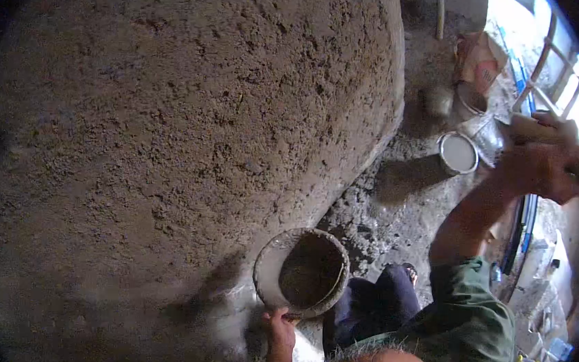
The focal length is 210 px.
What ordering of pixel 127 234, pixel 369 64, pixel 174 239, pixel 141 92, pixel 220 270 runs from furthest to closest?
pixel 220 270 > pixel 369 64 > pixel 174 239 > pixel 127 234 > pixel 141 92

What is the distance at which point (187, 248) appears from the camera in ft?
1.729

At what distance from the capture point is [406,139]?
1187mm

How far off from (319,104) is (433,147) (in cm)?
99.3

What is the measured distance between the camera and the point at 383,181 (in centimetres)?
118.4

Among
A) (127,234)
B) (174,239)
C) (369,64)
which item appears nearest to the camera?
(127,234)

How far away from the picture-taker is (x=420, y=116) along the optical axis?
1137 millimetres

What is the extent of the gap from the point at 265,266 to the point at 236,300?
613 millimetres

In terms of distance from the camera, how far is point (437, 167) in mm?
1085

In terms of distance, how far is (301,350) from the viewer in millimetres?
898

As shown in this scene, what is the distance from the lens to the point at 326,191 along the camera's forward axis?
3.164 ft

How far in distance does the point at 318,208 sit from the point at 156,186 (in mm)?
815

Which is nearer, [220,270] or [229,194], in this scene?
[229,194]

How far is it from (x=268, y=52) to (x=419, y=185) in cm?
115.8

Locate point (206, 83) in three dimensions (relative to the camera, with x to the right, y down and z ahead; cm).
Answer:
(-13.4, -16.3, 30.4)

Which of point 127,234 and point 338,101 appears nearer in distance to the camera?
point 127,234

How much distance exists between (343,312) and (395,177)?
34.09 inches

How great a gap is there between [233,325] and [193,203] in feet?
2.481

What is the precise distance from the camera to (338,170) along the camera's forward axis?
2.997ft

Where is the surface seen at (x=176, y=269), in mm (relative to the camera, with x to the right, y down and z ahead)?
(-347, 267, 544)

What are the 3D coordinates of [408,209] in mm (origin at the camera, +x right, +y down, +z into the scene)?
(700, 156, 1095)

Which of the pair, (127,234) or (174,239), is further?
(174,239)

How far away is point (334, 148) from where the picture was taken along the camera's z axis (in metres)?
0.760
